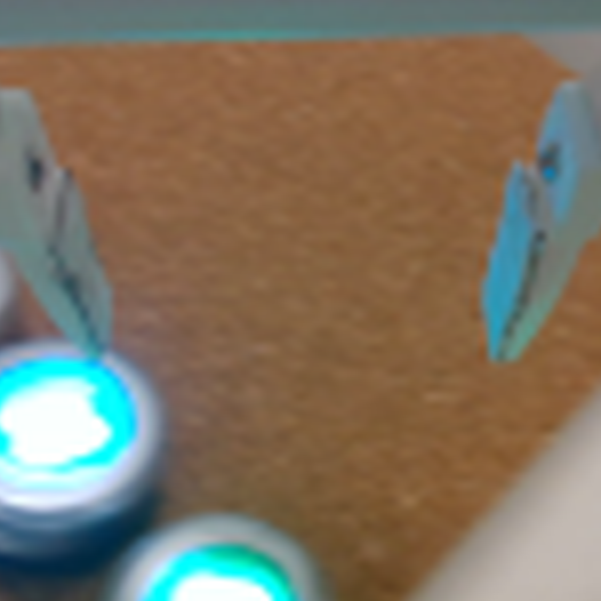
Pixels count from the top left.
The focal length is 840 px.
Figure out whether point (148, 268) or point (172, 68) is nearer the camera.
Answer:
point (148, 268)
Figure out whether point (436, 116) or point (308, 236) is nearer the camera.
Answer:
point (308, 236)
Estimate how far from the lens point (460, 268) is. [cm] Leave out the unit.
Answer:
38.1
Distance from point (308, 236) to point (460, 268) in cm? Leave out the unit.
Answer:
7.1
how far point (436, 116) from point (172, 68)
[cm] Leave out the unit.
Answer:
13.5
Could you check if point (380, 284) is closer to the camera than 19 centimetres? Yes or no?
Answer:
no
Range to point (68, 124) in cm? Leave out the unit.
Answer:
38.6
How long would a straight line from point (380, 284) to point (148, 268) be in cm? Leave out the unit.
Answer:
10.0
